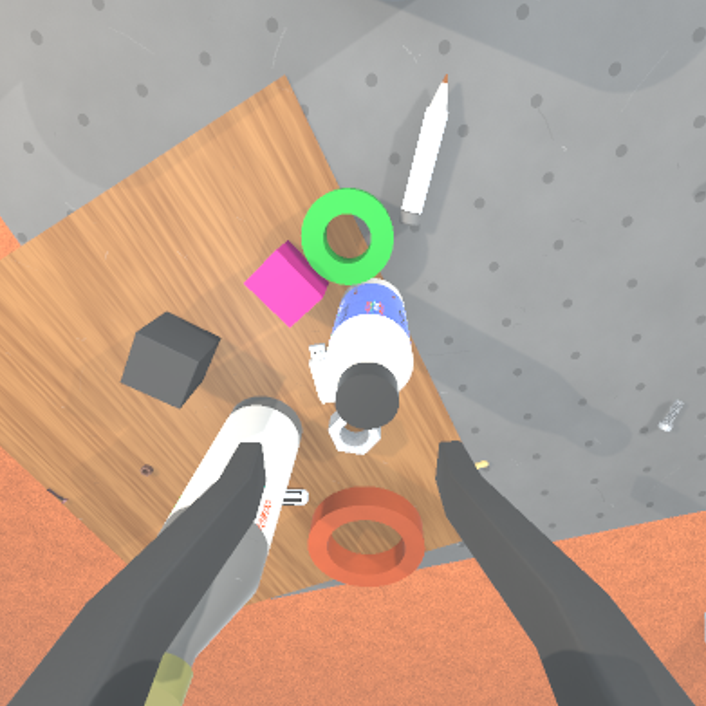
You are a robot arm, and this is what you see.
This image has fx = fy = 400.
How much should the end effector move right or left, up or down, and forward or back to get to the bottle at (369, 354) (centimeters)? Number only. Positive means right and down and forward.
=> 0.9, -1.6, 6.3
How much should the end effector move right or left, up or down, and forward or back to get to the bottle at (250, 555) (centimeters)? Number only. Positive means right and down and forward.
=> -5.7, 9.7, 4.2
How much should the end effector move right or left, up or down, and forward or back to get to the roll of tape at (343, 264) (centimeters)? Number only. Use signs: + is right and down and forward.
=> -0.4, -4.1, 15.8
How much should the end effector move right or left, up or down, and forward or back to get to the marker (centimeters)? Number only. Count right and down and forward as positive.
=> 4.7, -10.6, 16.0
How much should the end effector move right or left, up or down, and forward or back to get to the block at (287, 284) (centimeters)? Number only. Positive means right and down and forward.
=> -4.1, -3.1, 14.2
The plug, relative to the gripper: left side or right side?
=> left
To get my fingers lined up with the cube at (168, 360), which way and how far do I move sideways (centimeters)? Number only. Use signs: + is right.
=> -12.8
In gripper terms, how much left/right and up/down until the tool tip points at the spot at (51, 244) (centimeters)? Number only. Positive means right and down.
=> -21.8, -5.0
